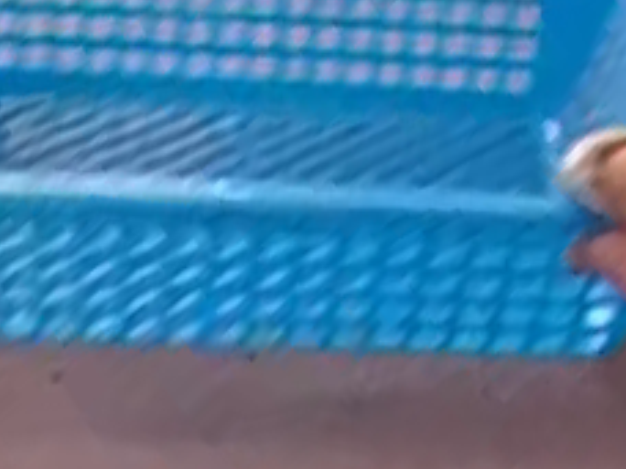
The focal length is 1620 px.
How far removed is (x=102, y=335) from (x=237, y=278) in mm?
49

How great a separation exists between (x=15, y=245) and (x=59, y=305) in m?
0.03

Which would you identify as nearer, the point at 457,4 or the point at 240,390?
the point at 240,390

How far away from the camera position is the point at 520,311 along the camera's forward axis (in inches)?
20.52

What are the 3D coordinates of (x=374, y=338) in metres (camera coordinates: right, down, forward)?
(0.020, 0.034, 0.532)

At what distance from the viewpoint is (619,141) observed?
17.66 inches

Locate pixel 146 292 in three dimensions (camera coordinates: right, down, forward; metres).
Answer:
(-0.052, 0.018, 0.505)

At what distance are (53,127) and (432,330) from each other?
20.0 cm

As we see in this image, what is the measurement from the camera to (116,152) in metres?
0.66

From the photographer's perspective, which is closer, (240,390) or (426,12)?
(240,390)

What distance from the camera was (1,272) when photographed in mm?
495

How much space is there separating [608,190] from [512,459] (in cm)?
11.7

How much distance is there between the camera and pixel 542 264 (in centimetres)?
50.1

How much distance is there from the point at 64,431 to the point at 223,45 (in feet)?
0.70

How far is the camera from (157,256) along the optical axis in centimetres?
49.2

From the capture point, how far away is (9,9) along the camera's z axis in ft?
2.12

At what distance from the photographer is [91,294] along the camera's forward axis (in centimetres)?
50.6

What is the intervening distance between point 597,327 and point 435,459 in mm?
69

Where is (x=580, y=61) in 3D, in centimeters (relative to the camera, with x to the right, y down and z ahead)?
(10.2, -6.6, 61.9)

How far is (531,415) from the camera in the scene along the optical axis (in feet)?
1.75
